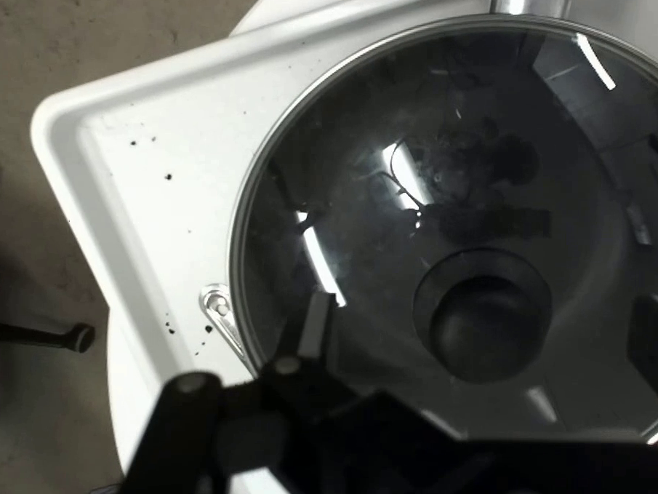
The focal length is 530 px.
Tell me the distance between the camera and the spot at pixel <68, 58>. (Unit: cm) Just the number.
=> 113.0
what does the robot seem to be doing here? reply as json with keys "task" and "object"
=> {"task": "probably placing or lifting a lid", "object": "glass pot lid"}
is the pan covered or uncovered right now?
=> covered
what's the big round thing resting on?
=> a white tray or tabletop
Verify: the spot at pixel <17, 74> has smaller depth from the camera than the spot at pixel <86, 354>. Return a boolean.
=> true
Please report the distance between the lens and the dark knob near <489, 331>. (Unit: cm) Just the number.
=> 20.2
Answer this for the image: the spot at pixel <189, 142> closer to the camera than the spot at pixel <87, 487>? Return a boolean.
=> true
